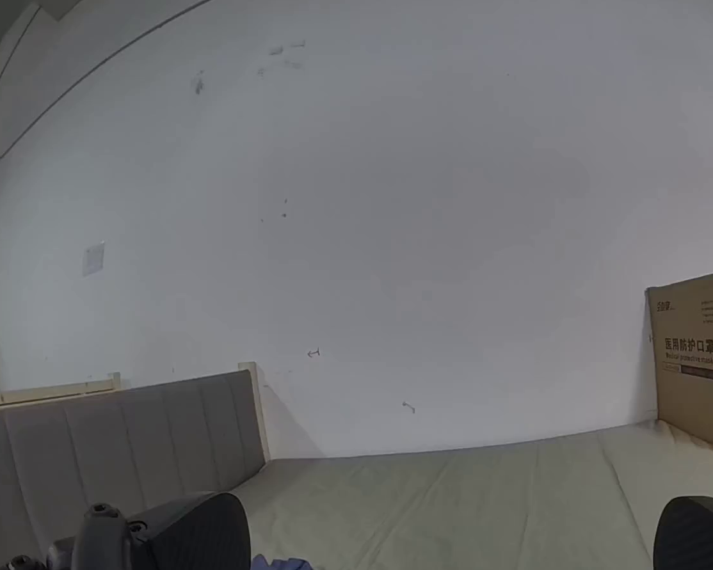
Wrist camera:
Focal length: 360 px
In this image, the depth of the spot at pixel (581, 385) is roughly 105.0 cm.
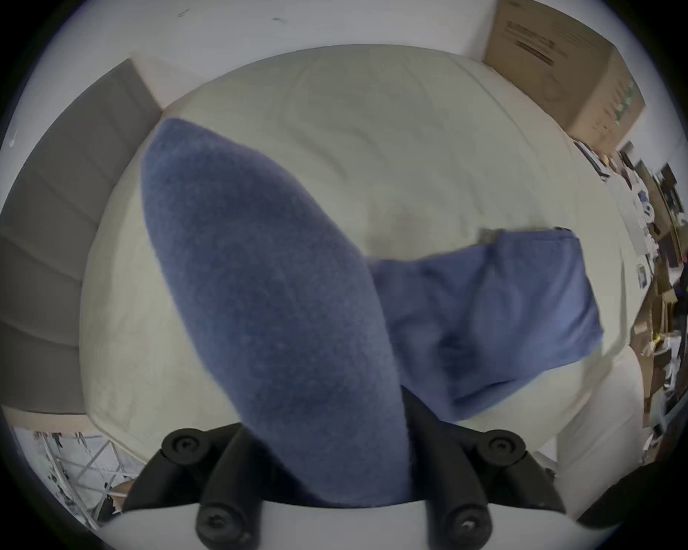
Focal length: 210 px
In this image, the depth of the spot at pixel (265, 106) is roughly 30.7 cm.
